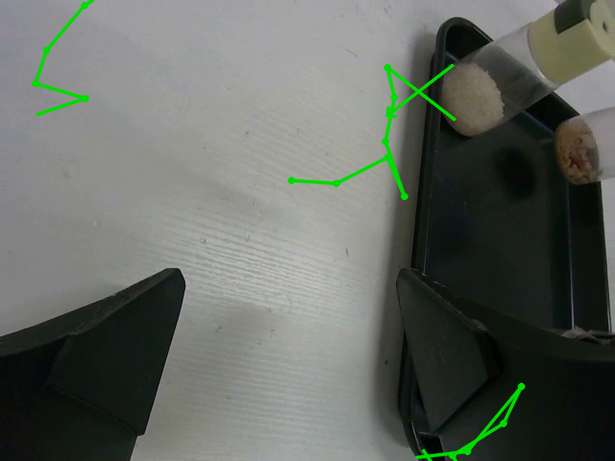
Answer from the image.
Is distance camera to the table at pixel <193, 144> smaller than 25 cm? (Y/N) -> Y.
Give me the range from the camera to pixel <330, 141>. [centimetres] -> Approximately 24.6 cm.
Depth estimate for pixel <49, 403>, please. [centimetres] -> Approximately 7.2 cm.
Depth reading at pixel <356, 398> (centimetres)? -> Approximately 21.9 cm.
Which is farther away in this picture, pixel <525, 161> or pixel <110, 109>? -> Pixel <525, 161>.
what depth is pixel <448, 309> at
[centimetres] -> Approximately 9.7 cm.
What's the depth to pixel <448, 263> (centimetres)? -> Approximately 27.9 cm.
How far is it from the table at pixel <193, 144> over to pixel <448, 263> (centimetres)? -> Approximately 19.8 cm.
